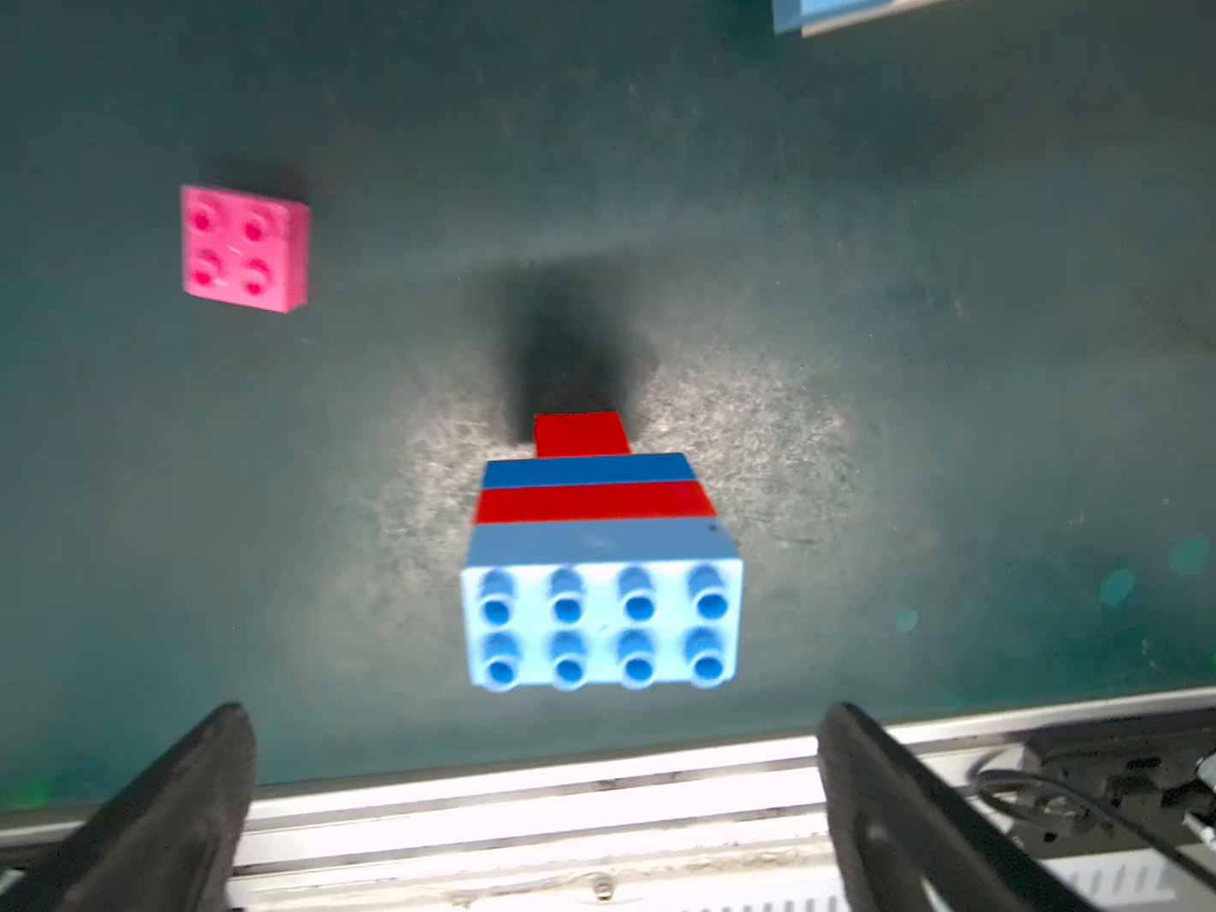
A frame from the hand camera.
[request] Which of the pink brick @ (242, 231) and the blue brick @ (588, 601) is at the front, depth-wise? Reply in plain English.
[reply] I'd say the blue brick.
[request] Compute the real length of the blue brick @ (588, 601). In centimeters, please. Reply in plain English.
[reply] 6.2 centimetres or so.
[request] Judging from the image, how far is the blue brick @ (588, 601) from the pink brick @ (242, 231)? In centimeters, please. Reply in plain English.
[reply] Straight line: 15.2 centimetres.
